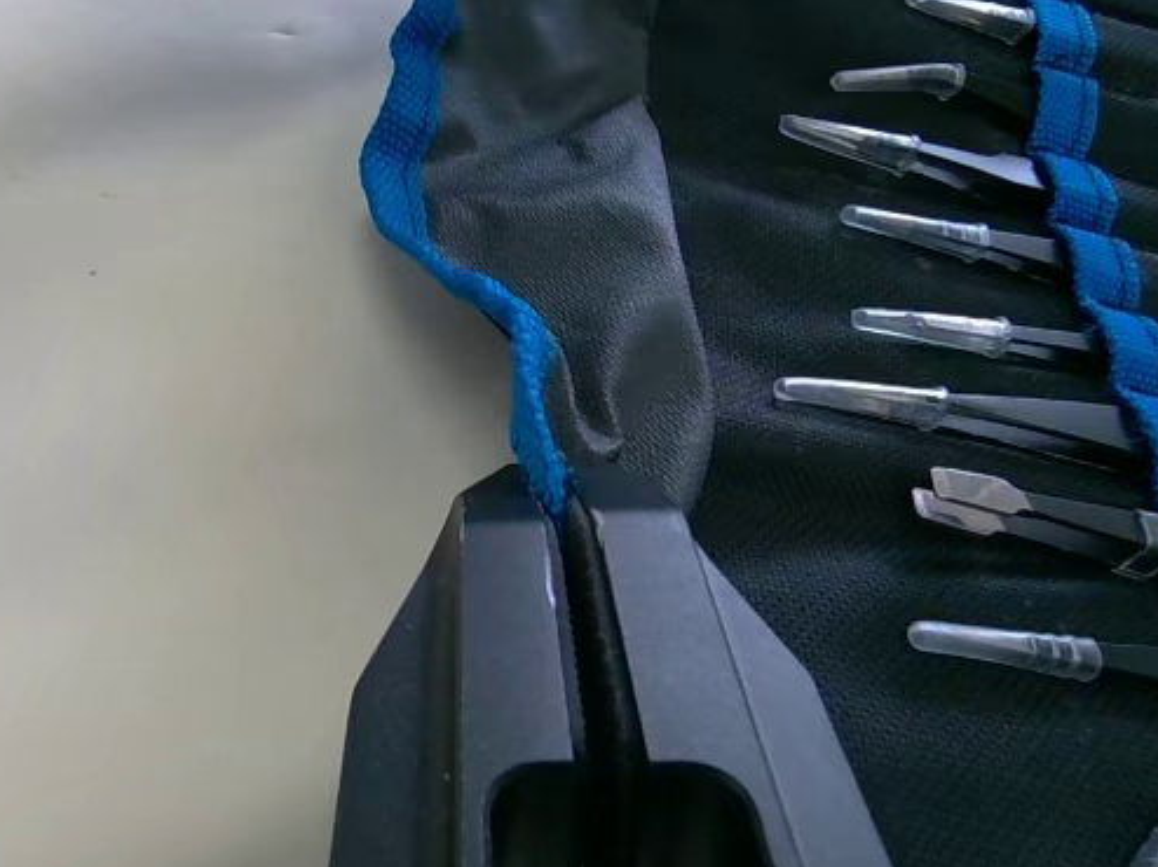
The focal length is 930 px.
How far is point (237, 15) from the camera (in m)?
0.181
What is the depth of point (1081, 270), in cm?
15.3
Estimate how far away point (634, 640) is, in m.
0.065
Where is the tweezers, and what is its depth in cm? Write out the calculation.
Pixel: (1067, 429)
Edge pixels: (777, 380), (1131, 439)
Size in pixels = sqrt((1131 - 777)^2 + (439 - 380)^2) = 359 px
Actual size ≈ 5.4 cm
Depth = focal length * actual size / size in pixels = 930 * 5.4 / 359 = 14.0 cm
